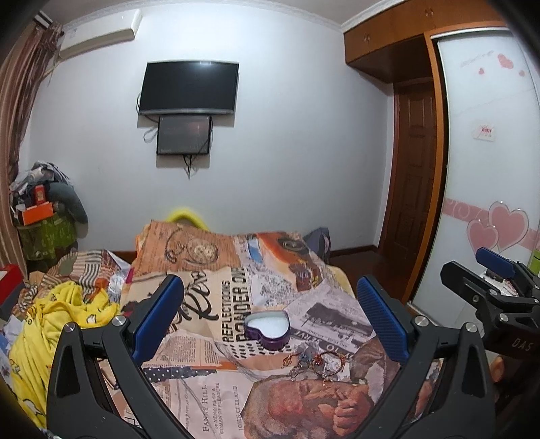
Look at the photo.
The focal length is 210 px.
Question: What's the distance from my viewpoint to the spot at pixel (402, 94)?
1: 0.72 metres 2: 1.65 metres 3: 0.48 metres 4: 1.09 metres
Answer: 2

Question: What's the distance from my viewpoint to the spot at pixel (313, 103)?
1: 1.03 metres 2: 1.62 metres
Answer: 2

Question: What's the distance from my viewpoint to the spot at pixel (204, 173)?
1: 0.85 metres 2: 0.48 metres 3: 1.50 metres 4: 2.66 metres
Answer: 3

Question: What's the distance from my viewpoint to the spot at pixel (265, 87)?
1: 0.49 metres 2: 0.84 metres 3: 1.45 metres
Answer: 3

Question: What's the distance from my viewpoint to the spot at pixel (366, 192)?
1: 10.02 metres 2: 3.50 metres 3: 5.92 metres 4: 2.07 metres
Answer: 4

